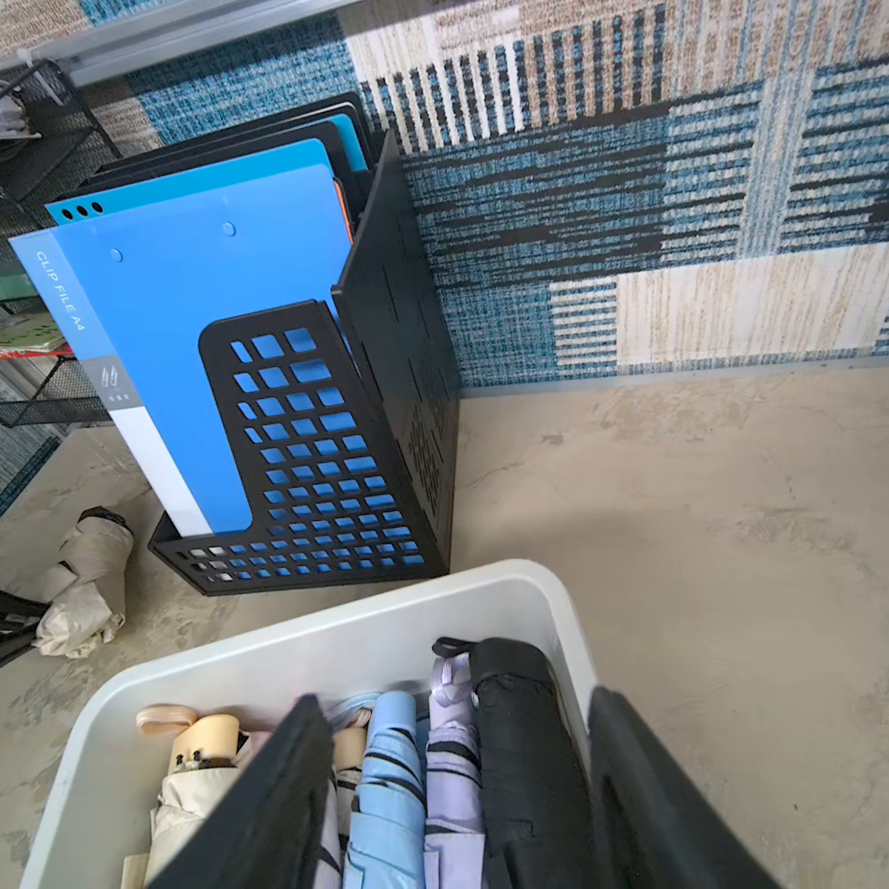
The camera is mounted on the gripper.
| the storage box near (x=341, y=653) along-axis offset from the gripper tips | 0.159 m |
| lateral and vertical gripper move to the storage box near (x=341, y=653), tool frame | 0.075 m to the left; 0.160 m down |
